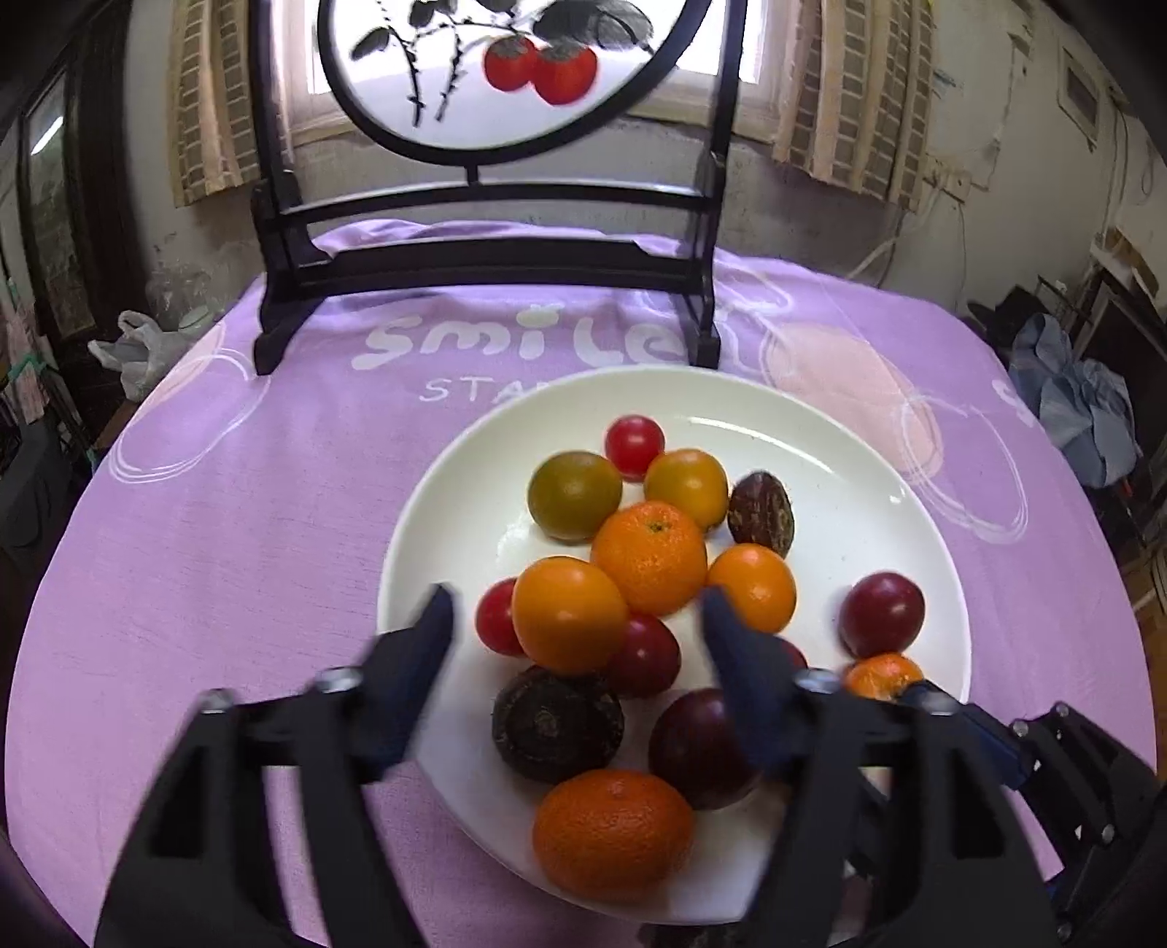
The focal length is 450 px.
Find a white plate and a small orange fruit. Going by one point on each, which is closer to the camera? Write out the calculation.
White plate: at (467, 531), depth ≈ 18.7 cm
Small orange fruit: at (650, 548), depth ≈ 15.6 cm
Depths: 15.6 < 18.7
Answer: small orange fruit
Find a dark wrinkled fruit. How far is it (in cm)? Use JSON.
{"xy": [556, 728], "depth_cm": 12.4}
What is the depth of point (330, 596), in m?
0.172
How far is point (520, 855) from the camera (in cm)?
9.4
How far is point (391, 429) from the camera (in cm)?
23.6
